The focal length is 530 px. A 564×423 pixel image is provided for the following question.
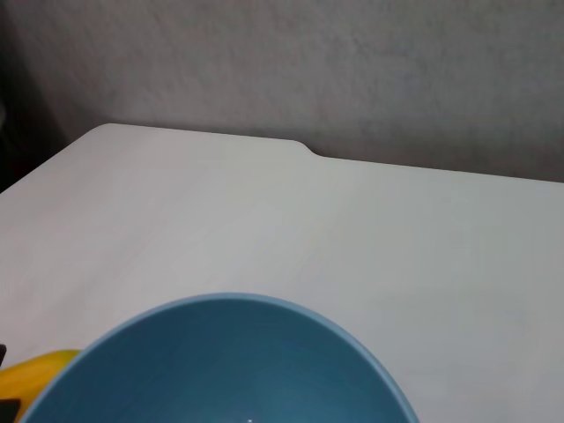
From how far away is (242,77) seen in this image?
0.560 meters

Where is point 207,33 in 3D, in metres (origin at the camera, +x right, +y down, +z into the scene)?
(-0.082, -0.183, 0.549)

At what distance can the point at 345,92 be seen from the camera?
0.498m

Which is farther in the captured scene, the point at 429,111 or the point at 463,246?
the point at 429,111

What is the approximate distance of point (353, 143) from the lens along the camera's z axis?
1.744 ft

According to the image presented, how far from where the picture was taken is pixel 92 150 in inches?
28.55

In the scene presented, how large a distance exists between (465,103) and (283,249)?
191 millimetres

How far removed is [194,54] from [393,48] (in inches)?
9.27

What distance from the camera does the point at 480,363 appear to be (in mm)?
294

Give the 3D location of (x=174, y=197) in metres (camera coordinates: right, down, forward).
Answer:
(-0.116, -0.015, 0.548)

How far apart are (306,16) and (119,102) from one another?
35.6cm

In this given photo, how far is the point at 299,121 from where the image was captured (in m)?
0.555

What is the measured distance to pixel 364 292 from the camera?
36.2 cm

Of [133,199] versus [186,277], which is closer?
[186,277]

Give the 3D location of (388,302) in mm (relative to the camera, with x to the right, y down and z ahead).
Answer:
(65, 59, 348)

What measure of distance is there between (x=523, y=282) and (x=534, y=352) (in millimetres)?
52

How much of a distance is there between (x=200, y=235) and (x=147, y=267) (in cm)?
5.3

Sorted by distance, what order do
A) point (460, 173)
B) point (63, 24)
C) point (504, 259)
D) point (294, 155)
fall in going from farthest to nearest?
point (63, 24), point (294, 155), point (460, 173), point (504, 259)

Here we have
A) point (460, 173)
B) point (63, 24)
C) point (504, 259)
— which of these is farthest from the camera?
point (63, 24)

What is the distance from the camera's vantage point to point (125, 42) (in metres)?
0.634

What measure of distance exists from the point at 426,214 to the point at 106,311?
265mm

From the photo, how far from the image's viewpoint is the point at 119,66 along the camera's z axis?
0.672m

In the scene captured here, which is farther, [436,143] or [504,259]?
[436,143]
